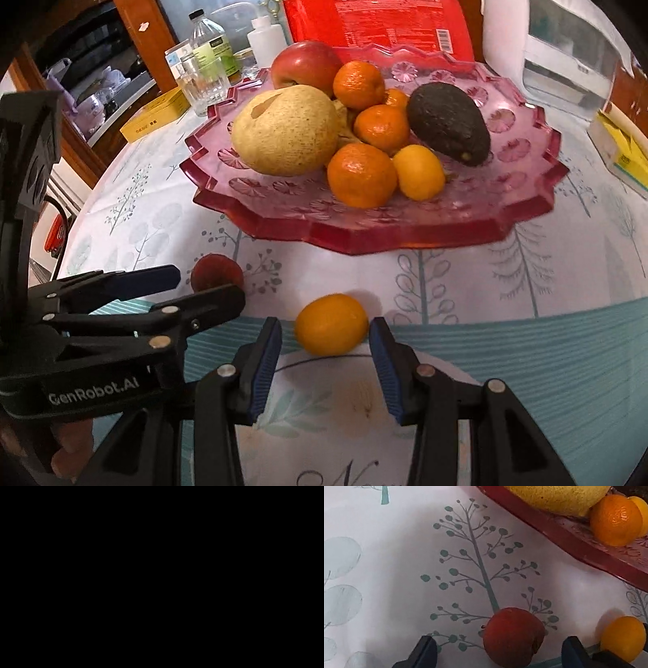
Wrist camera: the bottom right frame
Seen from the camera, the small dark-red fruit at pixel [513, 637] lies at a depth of 110 millimeters.
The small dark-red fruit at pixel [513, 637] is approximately 30 millimeters in width.
